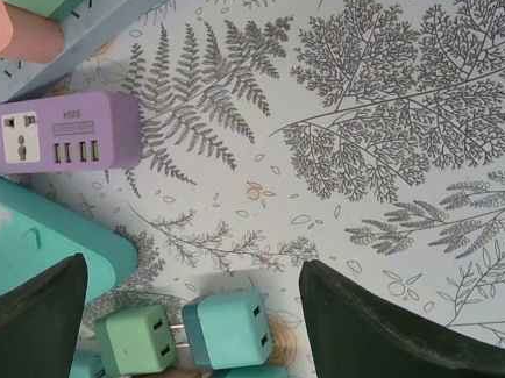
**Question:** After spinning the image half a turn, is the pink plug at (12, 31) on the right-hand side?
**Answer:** yes

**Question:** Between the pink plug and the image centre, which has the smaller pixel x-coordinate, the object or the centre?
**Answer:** the object

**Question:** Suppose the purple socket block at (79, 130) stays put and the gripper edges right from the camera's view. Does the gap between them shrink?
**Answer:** no

